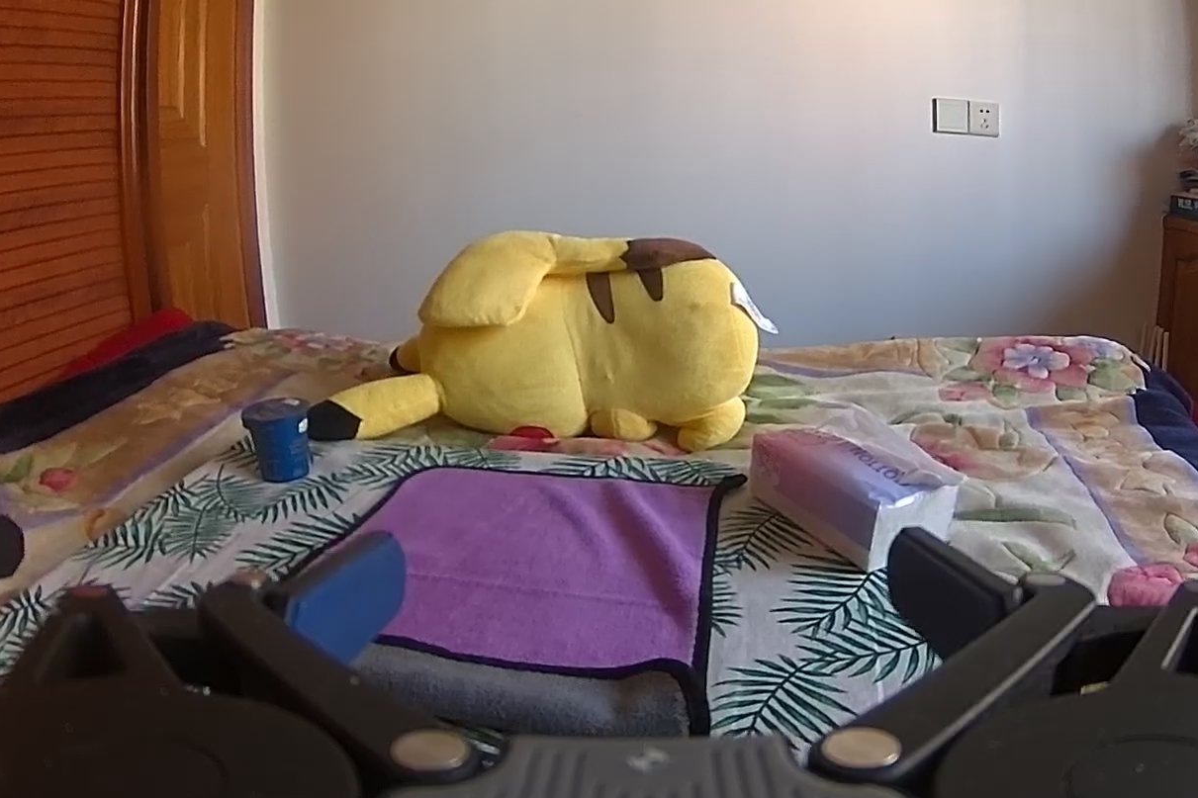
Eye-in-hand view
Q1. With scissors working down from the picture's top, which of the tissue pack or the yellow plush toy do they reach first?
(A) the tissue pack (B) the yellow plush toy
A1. (B) the yellow plush toy

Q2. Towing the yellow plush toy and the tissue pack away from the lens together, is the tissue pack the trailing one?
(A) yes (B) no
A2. (A) yes

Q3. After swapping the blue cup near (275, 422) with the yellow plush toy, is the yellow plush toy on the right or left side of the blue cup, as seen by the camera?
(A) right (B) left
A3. (B) left

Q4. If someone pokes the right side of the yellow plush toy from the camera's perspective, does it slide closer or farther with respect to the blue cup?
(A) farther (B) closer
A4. (B) closer

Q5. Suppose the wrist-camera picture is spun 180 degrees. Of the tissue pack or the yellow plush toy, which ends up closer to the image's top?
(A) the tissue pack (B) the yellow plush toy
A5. (A) the tissue pack

